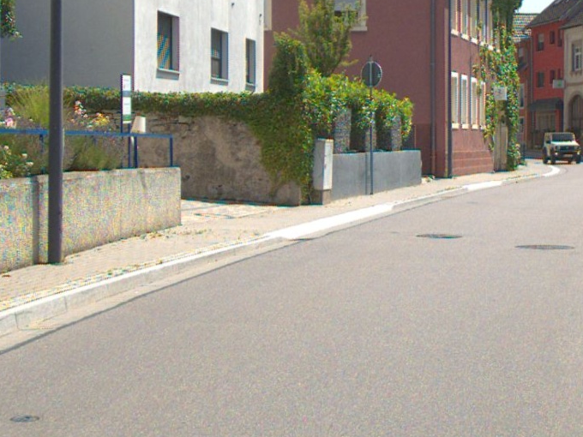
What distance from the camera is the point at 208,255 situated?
1625 centimetres

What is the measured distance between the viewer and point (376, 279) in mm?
14082

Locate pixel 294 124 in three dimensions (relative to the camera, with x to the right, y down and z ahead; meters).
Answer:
(0.06, -1.80, 27.73)

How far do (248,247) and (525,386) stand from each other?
986 cm

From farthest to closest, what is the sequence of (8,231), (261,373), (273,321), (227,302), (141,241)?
(141,241) → (8,231) → (227,302) → (273,321) → (261,373)

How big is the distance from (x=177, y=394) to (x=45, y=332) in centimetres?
287

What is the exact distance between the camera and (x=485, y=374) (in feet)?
28.4

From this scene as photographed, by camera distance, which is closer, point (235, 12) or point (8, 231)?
point (8, 231)

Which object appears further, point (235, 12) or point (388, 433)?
point (235, 12)

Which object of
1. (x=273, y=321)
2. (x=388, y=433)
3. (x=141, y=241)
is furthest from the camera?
(x=141, y=241)

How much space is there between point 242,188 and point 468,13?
82.1 ft

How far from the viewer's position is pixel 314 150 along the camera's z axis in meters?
28.2

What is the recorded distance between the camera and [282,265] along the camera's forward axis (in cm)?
1565

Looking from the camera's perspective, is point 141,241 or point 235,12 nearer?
point 141,241

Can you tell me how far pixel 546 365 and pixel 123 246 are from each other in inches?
324

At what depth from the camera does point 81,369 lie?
8.88 m

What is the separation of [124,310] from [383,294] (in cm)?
257

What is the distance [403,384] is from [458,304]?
393cm

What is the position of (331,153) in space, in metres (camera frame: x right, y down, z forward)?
(0.83, -1.28, 28.67)

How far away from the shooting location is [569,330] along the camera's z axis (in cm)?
1079

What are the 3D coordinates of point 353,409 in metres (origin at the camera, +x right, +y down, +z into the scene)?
(0.34, 1.00, 7.70)

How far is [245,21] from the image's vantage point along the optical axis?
1562 inches

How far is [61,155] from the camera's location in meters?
14.6
